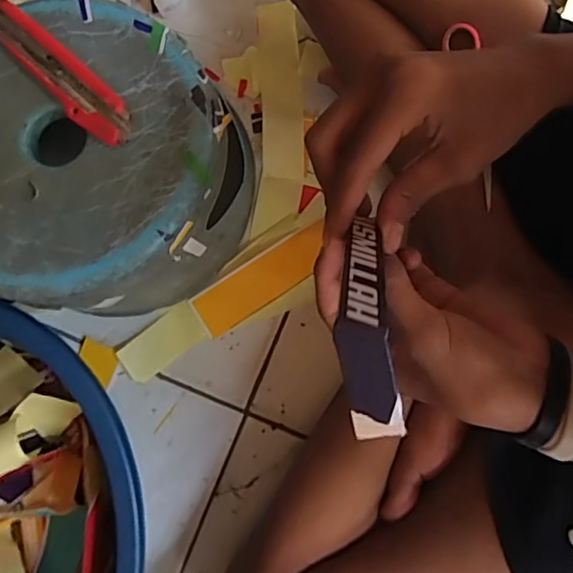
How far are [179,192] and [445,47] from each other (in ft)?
0.801

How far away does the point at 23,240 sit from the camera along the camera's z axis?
398mm

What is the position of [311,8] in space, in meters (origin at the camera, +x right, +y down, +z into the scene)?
(0.023, -0.257, 0.460)

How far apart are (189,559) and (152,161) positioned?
1.169 feet

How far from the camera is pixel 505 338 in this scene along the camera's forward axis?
0.294m

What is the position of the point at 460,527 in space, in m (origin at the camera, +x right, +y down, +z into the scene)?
(0.132, 0.169, 0.443)

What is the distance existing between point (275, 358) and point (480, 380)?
0.292 meters

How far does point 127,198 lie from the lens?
0.395m

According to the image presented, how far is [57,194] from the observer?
401mm

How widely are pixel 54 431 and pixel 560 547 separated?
1.284ft

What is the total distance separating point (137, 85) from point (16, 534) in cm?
37.4

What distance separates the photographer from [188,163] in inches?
15.31

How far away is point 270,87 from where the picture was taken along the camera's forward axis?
54.7 centimetres

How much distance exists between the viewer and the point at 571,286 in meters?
0.417

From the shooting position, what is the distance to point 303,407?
1.795 ft

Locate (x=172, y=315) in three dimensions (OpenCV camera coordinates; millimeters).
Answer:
(-104, 18, 550)

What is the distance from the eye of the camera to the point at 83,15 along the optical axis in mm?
400
